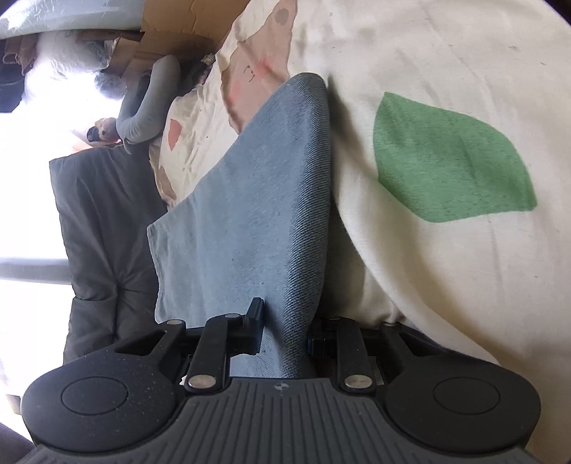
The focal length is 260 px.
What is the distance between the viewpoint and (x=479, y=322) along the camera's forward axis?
0.209 ft

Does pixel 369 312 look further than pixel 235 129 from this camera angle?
No

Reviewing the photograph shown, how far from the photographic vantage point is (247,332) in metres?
0.092

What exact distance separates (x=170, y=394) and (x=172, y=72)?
713 mm

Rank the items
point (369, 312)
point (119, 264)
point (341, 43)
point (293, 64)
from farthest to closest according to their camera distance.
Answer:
point (119, 264) > point (293, 64) > point (341, 43) > point (369, 312)

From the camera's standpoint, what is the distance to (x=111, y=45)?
0.472 m

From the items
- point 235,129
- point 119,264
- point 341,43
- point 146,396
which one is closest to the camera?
point 146,396

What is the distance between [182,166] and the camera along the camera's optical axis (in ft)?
1.778

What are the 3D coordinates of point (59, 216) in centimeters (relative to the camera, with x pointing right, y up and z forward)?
(-78.4, 7.6, 68.5)

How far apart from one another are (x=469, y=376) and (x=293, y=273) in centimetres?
7.7

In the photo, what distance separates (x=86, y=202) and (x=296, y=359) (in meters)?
0.862

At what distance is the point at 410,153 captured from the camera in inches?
3.77

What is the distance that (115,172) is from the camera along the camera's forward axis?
2.252 feet

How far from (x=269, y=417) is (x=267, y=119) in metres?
0.151

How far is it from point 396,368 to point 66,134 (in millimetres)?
1085

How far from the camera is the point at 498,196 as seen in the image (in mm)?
63

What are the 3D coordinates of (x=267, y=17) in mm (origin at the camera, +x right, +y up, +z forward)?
(-17, 268, 237)

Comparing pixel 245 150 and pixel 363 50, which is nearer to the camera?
pixel 363 50

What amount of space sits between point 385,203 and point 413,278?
1.31 inches

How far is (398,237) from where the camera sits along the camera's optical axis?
0.094 meters

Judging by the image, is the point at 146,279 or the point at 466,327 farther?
the point at 146,279

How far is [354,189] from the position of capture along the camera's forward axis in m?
0.109

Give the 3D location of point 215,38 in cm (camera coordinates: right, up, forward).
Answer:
(-17.3, 52.6, 53.2)
